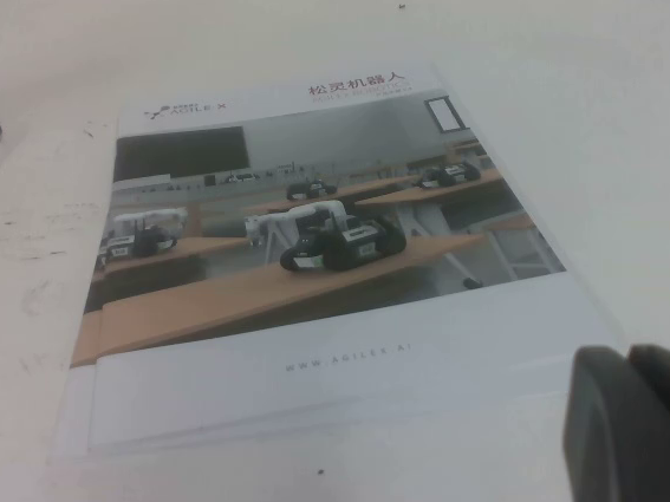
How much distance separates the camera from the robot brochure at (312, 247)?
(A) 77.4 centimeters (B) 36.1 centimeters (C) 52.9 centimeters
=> (B)
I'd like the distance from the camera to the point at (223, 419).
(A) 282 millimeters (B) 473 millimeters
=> (A)
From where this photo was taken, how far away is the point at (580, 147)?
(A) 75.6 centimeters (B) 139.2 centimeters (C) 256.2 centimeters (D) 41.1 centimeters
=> (D)
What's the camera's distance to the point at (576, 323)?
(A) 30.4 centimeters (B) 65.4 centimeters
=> (A)
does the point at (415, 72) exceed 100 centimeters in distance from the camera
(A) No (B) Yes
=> (A)
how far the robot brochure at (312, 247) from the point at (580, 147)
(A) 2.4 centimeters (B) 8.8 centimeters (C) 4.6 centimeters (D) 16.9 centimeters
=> (D)
